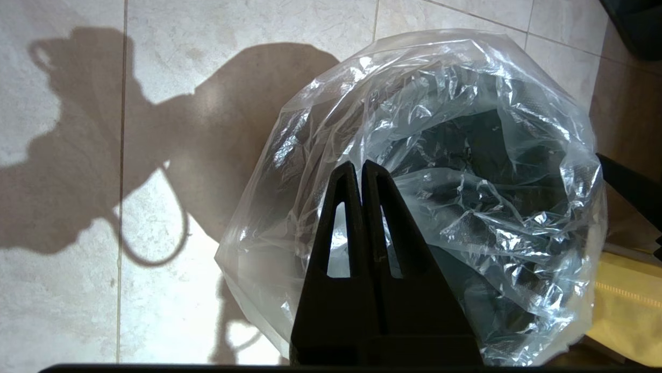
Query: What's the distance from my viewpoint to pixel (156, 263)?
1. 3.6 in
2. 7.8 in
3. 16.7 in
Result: 3
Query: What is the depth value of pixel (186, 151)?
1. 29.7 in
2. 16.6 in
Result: 2
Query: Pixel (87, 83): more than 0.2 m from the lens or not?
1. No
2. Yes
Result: 2
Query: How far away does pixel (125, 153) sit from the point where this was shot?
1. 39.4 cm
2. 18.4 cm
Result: 1
